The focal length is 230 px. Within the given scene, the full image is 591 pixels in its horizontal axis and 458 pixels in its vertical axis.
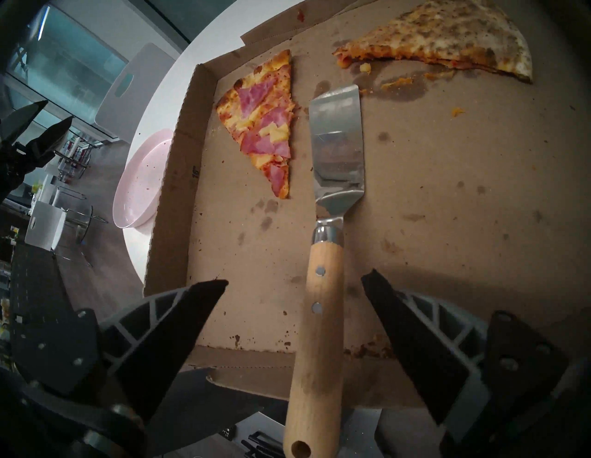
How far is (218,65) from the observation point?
35.1 centimetres

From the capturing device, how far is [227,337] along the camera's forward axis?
197 millimetres

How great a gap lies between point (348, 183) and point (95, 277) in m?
2.931

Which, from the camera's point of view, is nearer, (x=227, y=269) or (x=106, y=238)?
(x=227, y=269)

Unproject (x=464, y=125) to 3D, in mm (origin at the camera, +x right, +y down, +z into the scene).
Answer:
(135, -76, 154)

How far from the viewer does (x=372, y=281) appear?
10.7cm

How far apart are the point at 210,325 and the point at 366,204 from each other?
184 millimetres

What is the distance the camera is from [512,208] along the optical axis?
0.123 metres

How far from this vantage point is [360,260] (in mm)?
164

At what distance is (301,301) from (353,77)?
23.0 cm

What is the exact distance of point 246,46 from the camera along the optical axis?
0.327 m

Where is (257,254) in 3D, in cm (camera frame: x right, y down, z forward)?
(-3.3, 2.9, 21.1)

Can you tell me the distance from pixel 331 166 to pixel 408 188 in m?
0.069

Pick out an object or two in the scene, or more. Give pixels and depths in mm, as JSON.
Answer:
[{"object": "pizza slice", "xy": [265, 128], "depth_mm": 245}, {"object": "metal spatula", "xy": [338, 150], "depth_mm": 201}, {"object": "pink plate", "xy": [140, 185], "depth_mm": 390}, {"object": "wider speckled slice", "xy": [448, 37], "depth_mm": 167}]

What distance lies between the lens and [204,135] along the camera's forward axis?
0.326m

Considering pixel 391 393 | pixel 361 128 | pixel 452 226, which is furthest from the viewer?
pixel 361 128

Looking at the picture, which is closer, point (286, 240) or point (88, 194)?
point (286, 240)

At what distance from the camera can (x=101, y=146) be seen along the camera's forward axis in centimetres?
337.2
